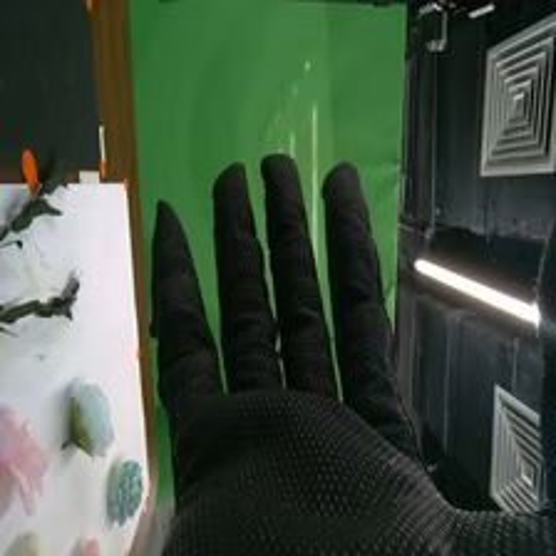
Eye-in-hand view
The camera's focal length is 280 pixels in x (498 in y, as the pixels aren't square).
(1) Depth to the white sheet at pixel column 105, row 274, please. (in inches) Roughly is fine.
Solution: 14 inches
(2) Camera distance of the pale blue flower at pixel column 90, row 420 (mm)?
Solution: 284 millimetres
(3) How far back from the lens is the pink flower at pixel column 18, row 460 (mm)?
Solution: 218 millimetres
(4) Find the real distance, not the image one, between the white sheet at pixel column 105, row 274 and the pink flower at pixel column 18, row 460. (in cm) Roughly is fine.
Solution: 17 centimetres
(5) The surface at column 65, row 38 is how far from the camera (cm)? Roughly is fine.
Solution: 30 centimetres
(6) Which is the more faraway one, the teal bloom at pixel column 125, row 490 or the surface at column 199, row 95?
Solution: the surface at column 199, row 95
